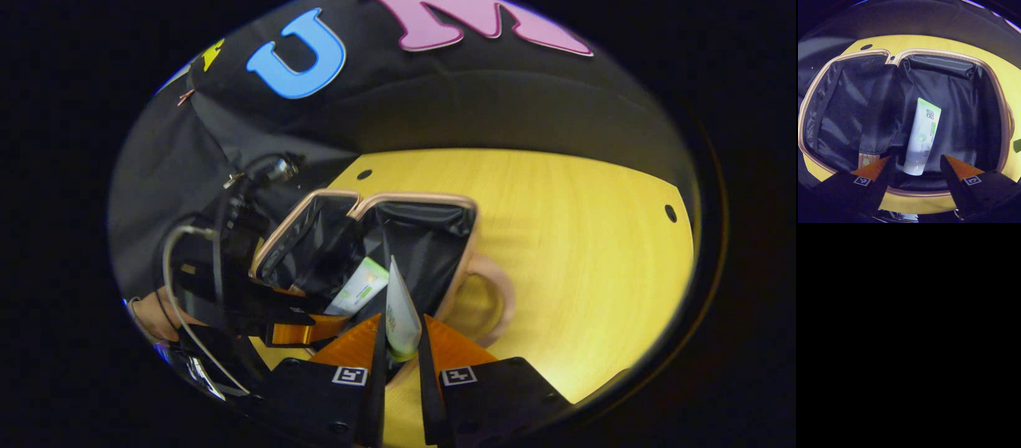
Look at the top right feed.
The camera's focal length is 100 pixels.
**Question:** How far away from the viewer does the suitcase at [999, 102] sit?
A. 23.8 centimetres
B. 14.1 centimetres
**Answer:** B. 14.1 centimetres

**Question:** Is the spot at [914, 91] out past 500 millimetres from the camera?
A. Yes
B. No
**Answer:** B. No

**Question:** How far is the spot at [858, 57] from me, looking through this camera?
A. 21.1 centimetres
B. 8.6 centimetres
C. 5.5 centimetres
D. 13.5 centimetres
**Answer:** A. 21.1 centimetres

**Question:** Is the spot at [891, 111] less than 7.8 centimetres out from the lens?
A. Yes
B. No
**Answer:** B. No

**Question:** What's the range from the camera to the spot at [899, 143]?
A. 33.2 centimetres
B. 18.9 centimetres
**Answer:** B. 18.9 centimetres

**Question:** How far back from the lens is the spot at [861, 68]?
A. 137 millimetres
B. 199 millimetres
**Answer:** B. 199 millimetres

